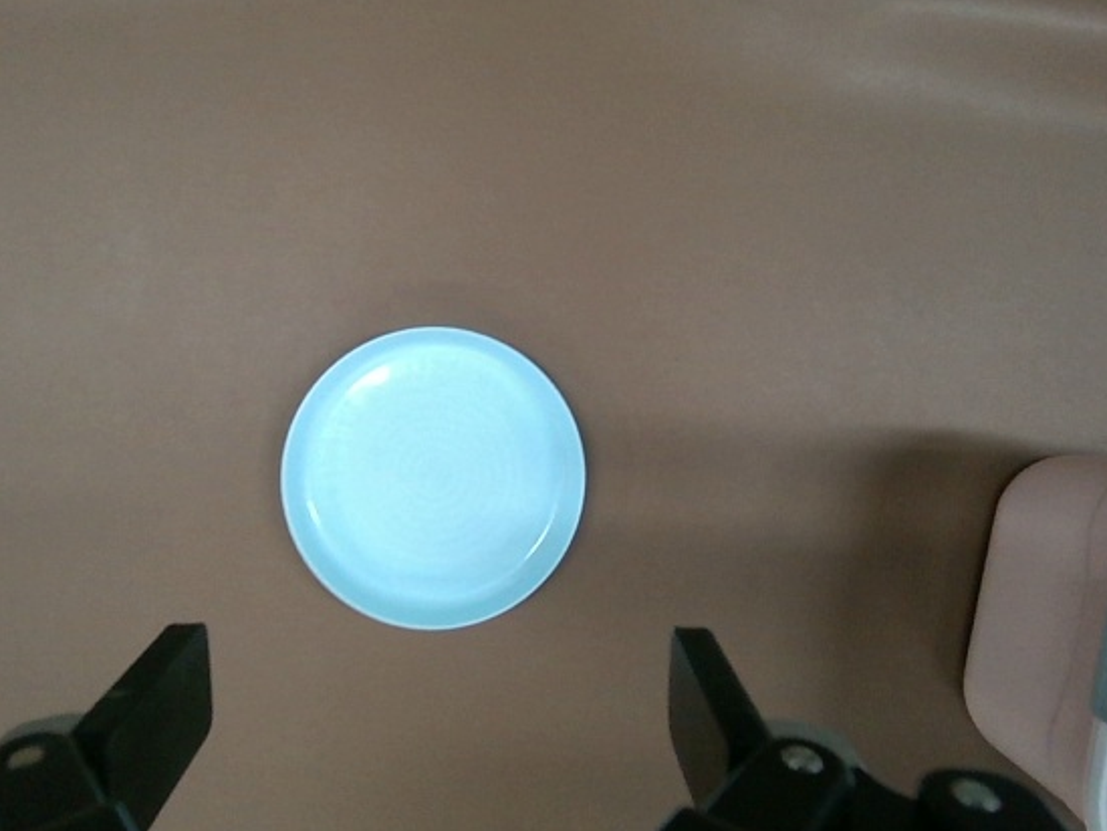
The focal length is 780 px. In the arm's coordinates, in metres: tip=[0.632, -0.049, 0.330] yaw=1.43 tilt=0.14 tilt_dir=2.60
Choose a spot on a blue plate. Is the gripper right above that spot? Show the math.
Blue plate: at (434, 456)
Where the gripper would land: (446, 494)
Error right in the picture ≈ -0.007 m
Error up in the picture ≈ 0.023 m
Picture right, in the arm's axes = (cos(yaw), sin(yaw)) = (cos(1.43), sin(1.43)) = (0.140, 0.990)
Picture up, in the arm's axes = (-sin(yaw), cos(yaw)) = (-0.990, 0.140)
Move = error right · picture right + error up · picture up = -0.007 · (0.140, 0.990) + 0.023 · (-0.990, 0.140) = (-0.024, -0.004) m
Goal = tip + move = (0.632, -0.049) + (-0.024, -0.004) = (0.608, -0.053) m
Length of the move = √((-0.024)² + (-0.004)²) = 0.024 m
Lined up (within 0.02 m)? 0.024 ≥ 0.02, so no
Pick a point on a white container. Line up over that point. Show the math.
White container: at (1043, 664)
Where the gripper would land: (446, 494)
Error right in the picture ≈ 0.329 m
Error up in the picture ≈ -0.095 m
Picture right, in the arm's axes = (cos(yaw), sin(yaw)) = (cos(1.43), sin(1.43)) = (0.140, 0.990)
Picture up, in the arm's axes = (-sin(yaw), cos(yaw)) = (-0.990, 0.140)
Move = error right · picture right + error up · picture up = 0.329 · (0.140, 0.990) + (-0.095) · (-0.990, 0.140) = (0.140, 0.312) m
Goal = tip + move = (0.632, -0.049) + (0.140, 0.312) = (0.772, 0.263) m
Length of the move = √(0.140² + 0.312²) = 0.342 m
Lined up to begin with (within 0.02 m)? 0.342 ≥ 0.02, so no
